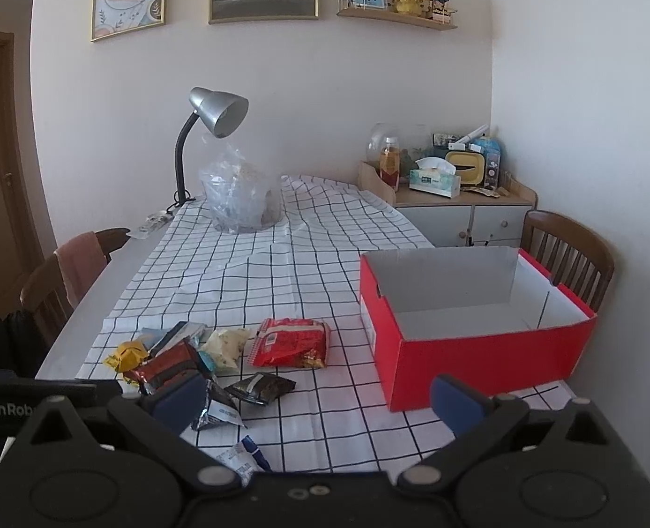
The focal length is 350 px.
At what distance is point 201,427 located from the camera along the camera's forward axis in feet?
1.15

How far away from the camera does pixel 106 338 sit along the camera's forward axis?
0.49 metres

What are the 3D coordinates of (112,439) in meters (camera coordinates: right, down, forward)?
(-0.054, 0.043, 0.068)

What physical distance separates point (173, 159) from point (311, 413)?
109.6 cm

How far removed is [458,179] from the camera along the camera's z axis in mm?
1107

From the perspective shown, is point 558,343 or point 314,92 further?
point 314,92

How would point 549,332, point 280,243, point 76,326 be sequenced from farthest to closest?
point 280,243 > point 76,326 > point 549,332

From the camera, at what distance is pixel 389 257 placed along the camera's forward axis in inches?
20.25

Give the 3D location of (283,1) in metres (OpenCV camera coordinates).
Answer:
(-0.141, -0.939, 0.972)

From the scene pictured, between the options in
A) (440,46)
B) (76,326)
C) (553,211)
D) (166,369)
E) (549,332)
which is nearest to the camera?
(549,332)

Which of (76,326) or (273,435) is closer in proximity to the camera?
(273,435)

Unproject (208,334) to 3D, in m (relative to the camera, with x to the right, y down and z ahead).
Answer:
(-0.181, 0.108, 0.512)

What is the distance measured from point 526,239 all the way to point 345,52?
0.95 metres

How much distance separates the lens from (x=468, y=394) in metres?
0.09

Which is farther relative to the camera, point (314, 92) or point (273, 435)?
point (314, 92)

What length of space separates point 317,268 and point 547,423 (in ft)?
2.11

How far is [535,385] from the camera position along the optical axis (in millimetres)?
382

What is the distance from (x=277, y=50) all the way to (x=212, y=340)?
3.505 ft

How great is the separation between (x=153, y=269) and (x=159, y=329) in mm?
255

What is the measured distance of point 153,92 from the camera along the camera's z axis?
3.374 feet

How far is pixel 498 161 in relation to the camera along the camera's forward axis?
3.941 feet

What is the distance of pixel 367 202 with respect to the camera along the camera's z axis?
1111 mm

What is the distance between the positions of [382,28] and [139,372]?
4.385 ft
